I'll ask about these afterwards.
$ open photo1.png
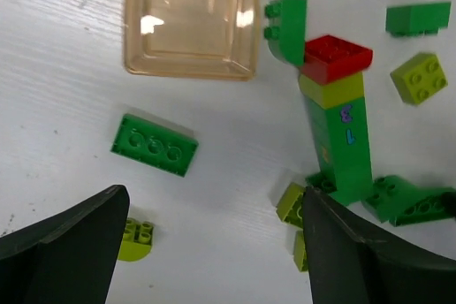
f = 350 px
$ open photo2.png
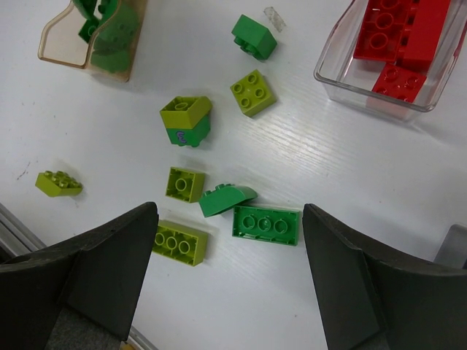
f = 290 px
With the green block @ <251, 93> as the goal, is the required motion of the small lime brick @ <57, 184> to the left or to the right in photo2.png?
right

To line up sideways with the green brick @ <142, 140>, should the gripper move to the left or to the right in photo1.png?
left

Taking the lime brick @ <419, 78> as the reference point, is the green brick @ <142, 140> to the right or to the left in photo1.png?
left

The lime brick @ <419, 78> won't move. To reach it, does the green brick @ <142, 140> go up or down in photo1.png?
up

